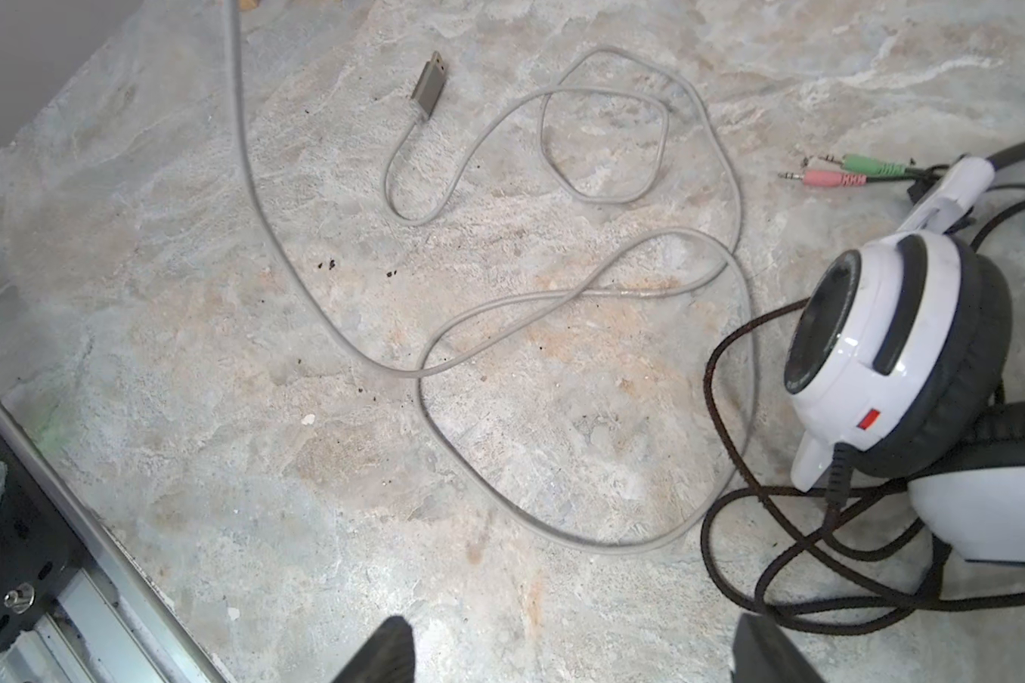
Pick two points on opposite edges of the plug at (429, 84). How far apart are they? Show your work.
Physical span ≈ 4.2 cm
Edges: (419, 108), (441, 58)
Span in the image = √((441 − 419)² + (108 − 58)²) = 55 px
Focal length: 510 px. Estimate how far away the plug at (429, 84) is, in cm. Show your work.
Distance from the camera = focal length × physical span / span in the image = 510 × 4.2 / 55 = 38.9 cm
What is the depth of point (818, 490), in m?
0.26
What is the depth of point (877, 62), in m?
0.33
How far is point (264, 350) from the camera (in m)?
0.35
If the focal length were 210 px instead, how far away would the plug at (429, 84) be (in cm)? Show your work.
Distance from the camera = focal length × physical span / span in the image = 210 × 4.2 / 55 = 16.0 cm
